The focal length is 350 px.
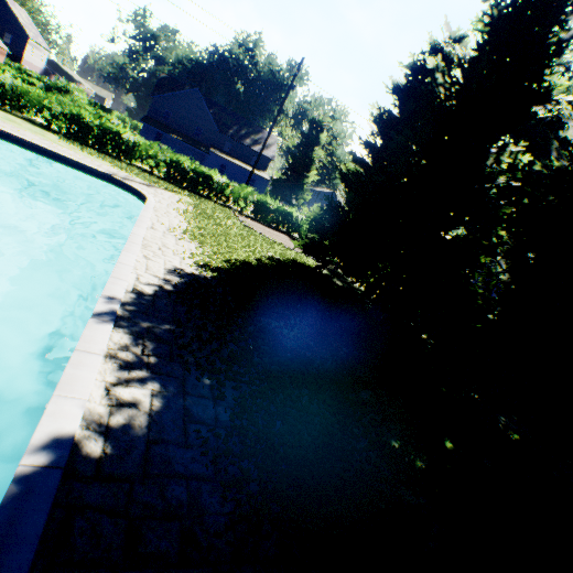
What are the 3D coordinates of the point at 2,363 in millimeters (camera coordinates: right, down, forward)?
(-5347, 1415, 7052)

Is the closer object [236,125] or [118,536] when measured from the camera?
[118,536]

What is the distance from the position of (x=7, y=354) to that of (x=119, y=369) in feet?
14.8

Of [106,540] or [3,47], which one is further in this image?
[3,47]

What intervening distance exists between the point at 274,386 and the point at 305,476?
1.61 m

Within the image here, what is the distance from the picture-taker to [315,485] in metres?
4.08

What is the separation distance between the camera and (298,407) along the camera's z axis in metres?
5.35

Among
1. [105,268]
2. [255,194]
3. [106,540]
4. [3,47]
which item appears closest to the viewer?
[106,540]

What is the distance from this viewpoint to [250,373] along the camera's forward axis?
5.71 meters

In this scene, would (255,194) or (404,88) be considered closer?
(404,88)

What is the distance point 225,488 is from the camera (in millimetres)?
3557

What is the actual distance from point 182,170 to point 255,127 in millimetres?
43127

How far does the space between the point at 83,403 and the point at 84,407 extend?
0.16 ft

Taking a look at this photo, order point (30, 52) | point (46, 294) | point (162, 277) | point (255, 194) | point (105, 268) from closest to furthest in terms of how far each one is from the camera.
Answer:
point (162, 277) → point (46, 294) → point (105, 268) → point (255, 194) → point (30, 52)

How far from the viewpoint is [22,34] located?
56.6 meters

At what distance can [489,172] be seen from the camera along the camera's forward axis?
487 inches

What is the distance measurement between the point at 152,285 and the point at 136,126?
3221 inches

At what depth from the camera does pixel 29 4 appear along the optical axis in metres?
76.0

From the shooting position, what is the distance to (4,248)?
11.7m

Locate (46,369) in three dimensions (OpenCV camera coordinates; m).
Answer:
(-4.75, 1.62, 7.38)

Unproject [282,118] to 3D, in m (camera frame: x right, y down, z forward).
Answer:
(-0.75, -33.31, 67.51)

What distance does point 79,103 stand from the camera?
113ft

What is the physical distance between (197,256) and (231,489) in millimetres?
7697
